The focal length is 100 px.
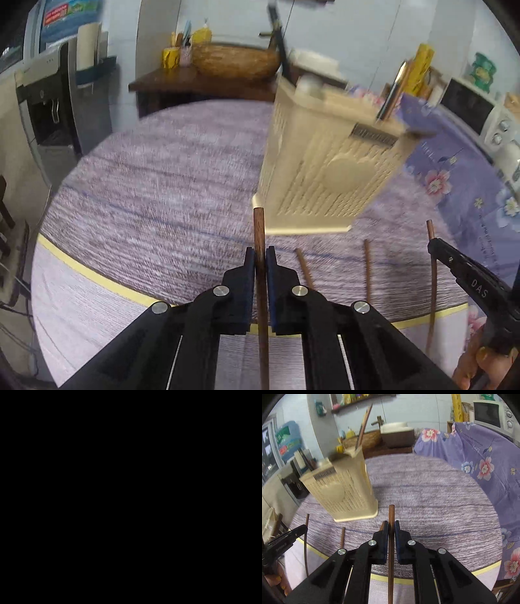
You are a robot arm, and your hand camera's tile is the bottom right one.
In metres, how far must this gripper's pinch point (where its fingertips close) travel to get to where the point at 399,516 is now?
0.101

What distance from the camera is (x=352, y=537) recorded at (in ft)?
0.678

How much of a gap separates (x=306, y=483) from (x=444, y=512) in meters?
0.314

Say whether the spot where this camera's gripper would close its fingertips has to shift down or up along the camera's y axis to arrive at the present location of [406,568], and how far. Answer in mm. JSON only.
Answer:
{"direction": "down", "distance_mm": 88}

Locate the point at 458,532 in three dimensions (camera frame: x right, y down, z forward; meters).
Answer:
(0.140, 0.072, 0.161)

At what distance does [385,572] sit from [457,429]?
1.096m

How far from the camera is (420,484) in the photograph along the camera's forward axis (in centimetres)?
29.6

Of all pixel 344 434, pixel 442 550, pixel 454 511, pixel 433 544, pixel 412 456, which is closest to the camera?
pixel 442 550

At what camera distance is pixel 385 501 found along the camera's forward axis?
27.1 cm

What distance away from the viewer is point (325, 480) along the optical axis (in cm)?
15.1

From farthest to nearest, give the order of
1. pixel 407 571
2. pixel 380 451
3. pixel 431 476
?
pixel 380 451 → pixel 431 476 → pixel 407 571

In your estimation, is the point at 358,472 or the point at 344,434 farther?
the point at 344,434

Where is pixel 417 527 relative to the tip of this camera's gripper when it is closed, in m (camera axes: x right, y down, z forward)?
(0.054, 0.025, 0.070)

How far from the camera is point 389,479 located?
34.5 cm

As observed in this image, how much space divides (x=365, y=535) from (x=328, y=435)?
1.110m

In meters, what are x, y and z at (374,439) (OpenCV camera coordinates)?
(-0.131, -0.460, 0.665)

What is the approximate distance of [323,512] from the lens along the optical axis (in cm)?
28.5

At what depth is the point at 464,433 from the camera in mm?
526

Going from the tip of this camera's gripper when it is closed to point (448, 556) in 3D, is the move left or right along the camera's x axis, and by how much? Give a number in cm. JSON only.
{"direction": "right", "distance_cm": 4.0}

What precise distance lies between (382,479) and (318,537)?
0.956 feet

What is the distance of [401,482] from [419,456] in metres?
0.223

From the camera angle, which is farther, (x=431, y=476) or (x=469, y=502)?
(x=431, y=476)

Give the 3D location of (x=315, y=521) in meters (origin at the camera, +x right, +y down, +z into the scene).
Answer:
(-0.261, 0.079, 0.262)

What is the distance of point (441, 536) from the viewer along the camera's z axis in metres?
0.169

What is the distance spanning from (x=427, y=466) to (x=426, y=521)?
0.826 ft

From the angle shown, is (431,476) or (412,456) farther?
(412,456)

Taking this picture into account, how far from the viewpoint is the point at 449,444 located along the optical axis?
0.534m
